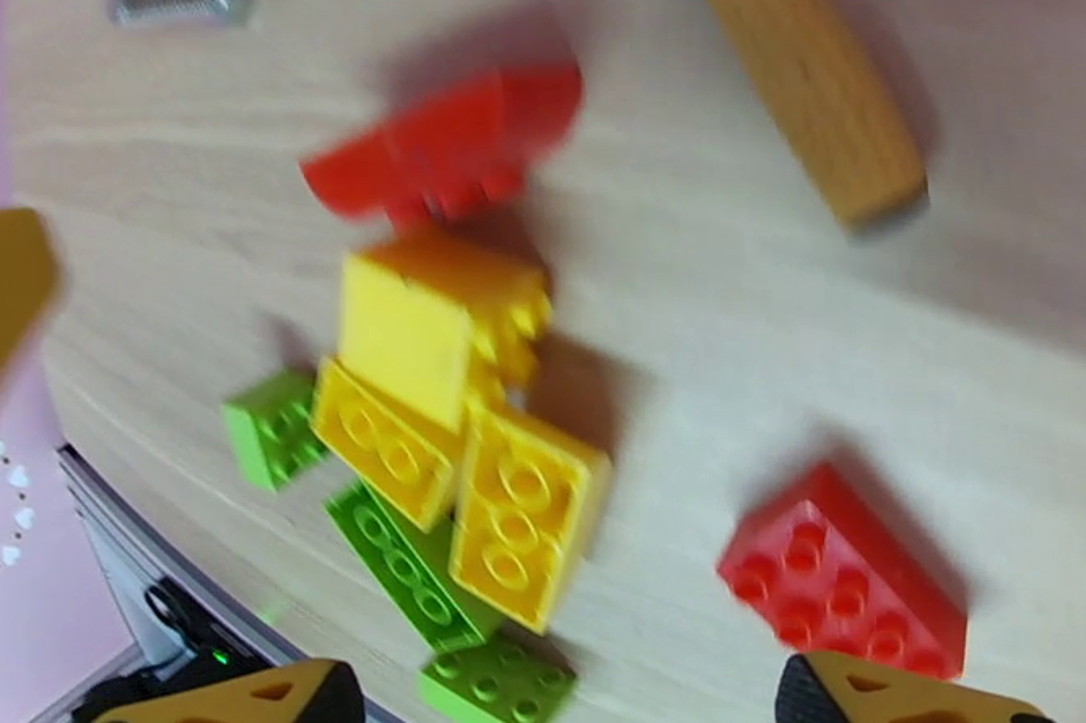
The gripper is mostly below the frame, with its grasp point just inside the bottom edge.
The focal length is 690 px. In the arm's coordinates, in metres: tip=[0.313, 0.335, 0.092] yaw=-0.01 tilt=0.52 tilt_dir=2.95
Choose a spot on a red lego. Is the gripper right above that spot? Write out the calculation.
Red lego: at (812, 561)
Spot straight below the gripper: (744, 448)
Gap right in the image ≈ 0.023 m
Gap up in the image ≈ -0.013 m
Image right, in the arm's axes = (cos(yaw), sin(yaw)) = (cos(-0.01), sin(-0.01)) = (1.000, -0.010)
Image up, in the arm's axes = (-sin(yaw), cos(yaw)) = (0.010, 1.000)
Move = gap right × image right + gap up × image up = 0.023 × (1.000, -0.010) + (-0.013) × (0.010, 1.000) = (0.023, -0.013) m
New position = tip + move = (0.313, 0.335) + (0.023, -0.013) = (0.336, 0.322) m
Distance to move = √(0.023² + (-0.013)²) = 0.026 m
Lined up (within 0.02 m)? 0.026 ≥ 0.02, so no
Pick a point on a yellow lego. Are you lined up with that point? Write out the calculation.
Yellow lego: at (530, 481)
Spot straight below the gripper: (744, 448)
Gap right in the image ≈ -0.049 m
Gap up in the image ≈ -0.013 m
Image right, in the arm's axes = (cos(yaw), sin(yaw)) = (cos(-0.01), sin(-0.01)) = (1.000, -0.010)
Image up, in the arm's axes = (-sin(yaw), cos(yaw)) = (0.010, 1.000)
Move = gap right × image right + gap up × image up = -0.049 × (1.000, -0.010) + (-0.013) × (0.010, 1.000) = (-0.049, -0.013) m
New position = tip + move = (0.313, 0.335) + (-0.049, -0.013) = (0.264, 0.322) m
Distance to move = √((-0.049)² + (-0.013)²) = 0.051 m
Lined up (within 0.02 m)? 0.051 ≥ 0.02, so no
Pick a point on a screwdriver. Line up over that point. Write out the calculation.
Screwdriver: at (815, 77)
Spot straight below the gripper: (744, 448)
Gap right in the image ≈ 0.012 m
Gap up in the image ≈ 0.084 m
Image right, in the arm's axes = (cos(yaw), sin(yaw)) = (cos(-0.01), sin(-0.01)) = (1.000, -0.010)
Image up, in the arm's axes = (-sin(yaw), cos(yaw)) = (0.010, 1.000)
Move = gap right × image right + gap up × image up = 0.012 × (1.000, -0.010) + 0.084 × (0.010, 1.000) = (0.013, 0.084) m
New position = tip + move = (0.313, 0.335) + (0.013, 0.084) = (0.326, 0.419) m
Distance to move = √(0.013² + 0.084²) = 0.085 m
Lined up to begin with (within 0.02 m)? 0.085 ≥ 0.02, so no
